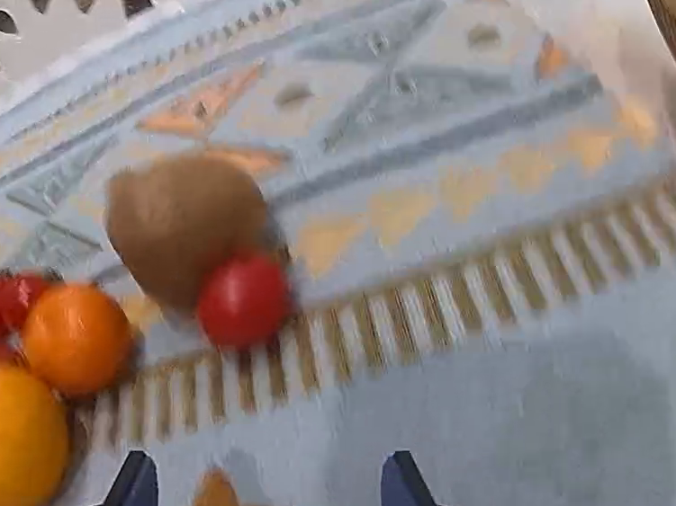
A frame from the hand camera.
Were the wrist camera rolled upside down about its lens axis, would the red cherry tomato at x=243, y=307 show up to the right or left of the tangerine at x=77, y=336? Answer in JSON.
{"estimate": "left"}
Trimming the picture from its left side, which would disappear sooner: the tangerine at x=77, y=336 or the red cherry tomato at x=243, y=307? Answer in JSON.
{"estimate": "the tangerine"}
